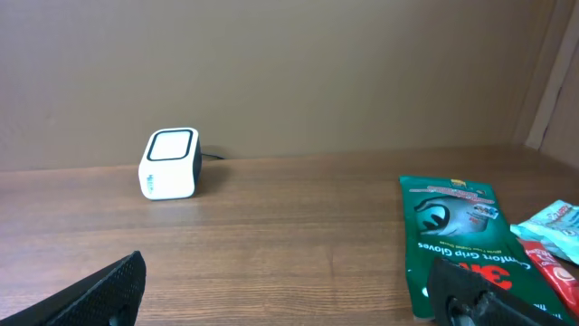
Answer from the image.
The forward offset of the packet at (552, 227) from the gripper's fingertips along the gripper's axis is 21.1 centimetres.
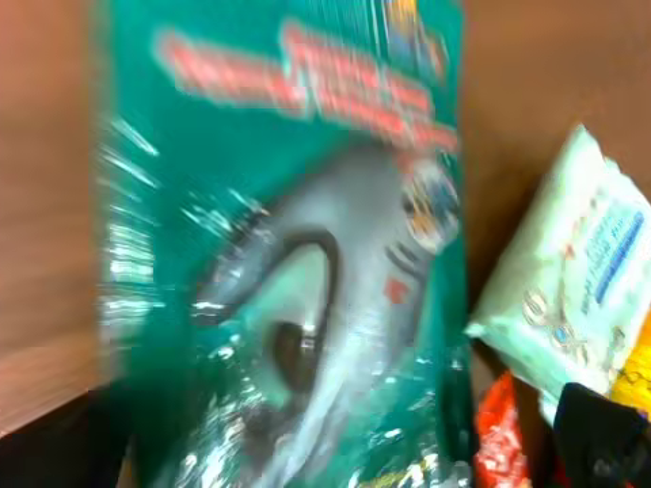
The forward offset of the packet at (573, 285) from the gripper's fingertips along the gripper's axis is 8.3 centimetres.
